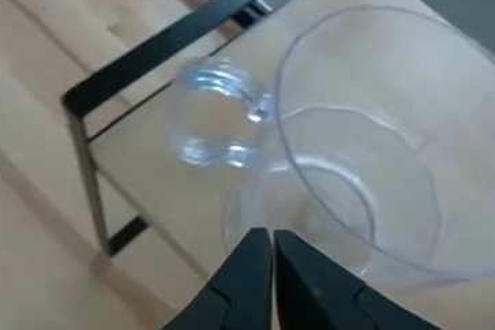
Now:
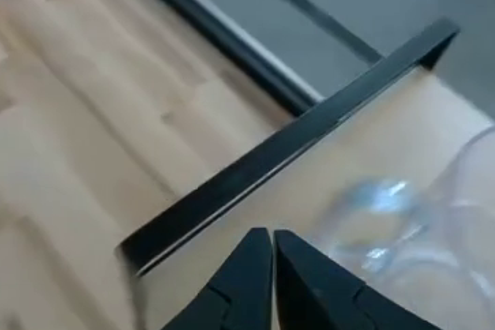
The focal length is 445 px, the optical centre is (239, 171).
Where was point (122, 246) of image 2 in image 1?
[67, 99]
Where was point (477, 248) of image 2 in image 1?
[409, 116]
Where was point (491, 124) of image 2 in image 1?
[426, 8]
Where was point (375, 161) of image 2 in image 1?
[316, 40]
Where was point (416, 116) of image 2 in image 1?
[355, 0]
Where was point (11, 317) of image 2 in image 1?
out of view
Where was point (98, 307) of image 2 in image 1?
[57, 211]
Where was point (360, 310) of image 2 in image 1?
on the gripper
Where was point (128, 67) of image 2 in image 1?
out of view
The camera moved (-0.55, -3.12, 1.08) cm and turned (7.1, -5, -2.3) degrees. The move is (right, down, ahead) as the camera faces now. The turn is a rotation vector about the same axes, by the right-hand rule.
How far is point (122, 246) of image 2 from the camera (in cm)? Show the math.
Match in image 1: (67, 99)
Lens distortion: small
Without the rotation = (67, 99) rotated by (-7.1, 5, 2.3) degrees = (114, 150)
Shift in y = 150 − 246 = -96 px
Pixels from centre = 150 − 171 = -21 px
Depth = (focal length × move down − pixels from centre × move ahead) / shift = (445 × (-3.12) − (-21) × 1.08) / (-96) = (-1388.4 − (-22.68)) / (-96) = -1365.72 / (-96) = 14.2 cm
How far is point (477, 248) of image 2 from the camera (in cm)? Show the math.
Match in image 1: (409, 116)
Lens distortion: small
Without the rotation = (409, 116) rotated by (-7.1, 5, 2.3) degrees = (455, 178)
Shift in y = 178 − 248 = -70 px
Pixels from centre = 178 − 171 = 7 px
Depth = (focal length × move down − pixels from centre × move ahead) / shift = (445 × (-3.12) − 7 × 1.08) / (-70) = (-1388.4 − 7.56) / (-70) = -1395.96 / (-70) = 19.9 cm
